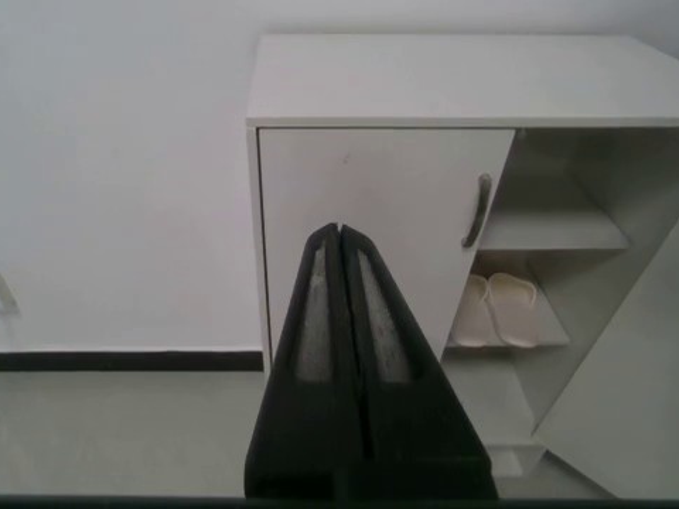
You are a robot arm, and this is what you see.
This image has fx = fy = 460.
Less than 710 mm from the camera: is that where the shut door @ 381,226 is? Yes.
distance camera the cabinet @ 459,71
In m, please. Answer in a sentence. Seen from the camera, the cabinet @ 459,71 lies at a depth of 0.554 m.
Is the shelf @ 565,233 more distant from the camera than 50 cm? Yes.
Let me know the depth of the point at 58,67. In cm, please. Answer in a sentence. Measured from the camera, the point at 58,67 is 66.4 cm away.
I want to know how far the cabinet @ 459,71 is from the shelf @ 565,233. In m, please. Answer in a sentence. The distance of the cabinet @ 459,71 from the shelf @ 565,233 is about 0.307 m.
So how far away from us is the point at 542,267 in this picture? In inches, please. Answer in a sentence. From where the picture was taken, the point at 542,267 is about 36.5 in away.
